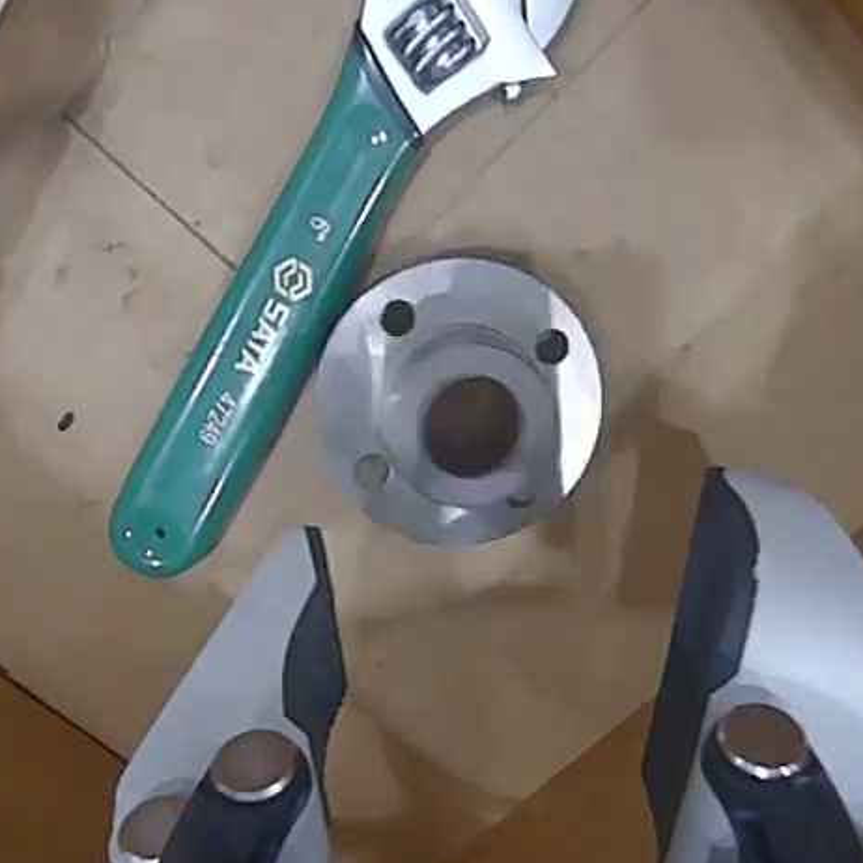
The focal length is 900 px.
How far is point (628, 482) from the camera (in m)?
0.184
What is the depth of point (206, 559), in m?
0.191
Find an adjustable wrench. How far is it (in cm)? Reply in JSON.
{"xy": [324, 290], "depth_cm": 16.0}
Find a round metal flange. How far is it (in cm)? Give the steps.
Location: (458, 400)
Endpoints: (323, 449), (597, 351)
Apparent size = sqrt((597 - 323)**2 + (449 - 351)**2) = 291 px
Physical size ~ 5.6 cm
Distance from the camera = focal length * physical size / apparent size = 900 * 5.6 / 291 = 17.3 cm
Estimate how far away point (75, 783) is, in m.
0.200
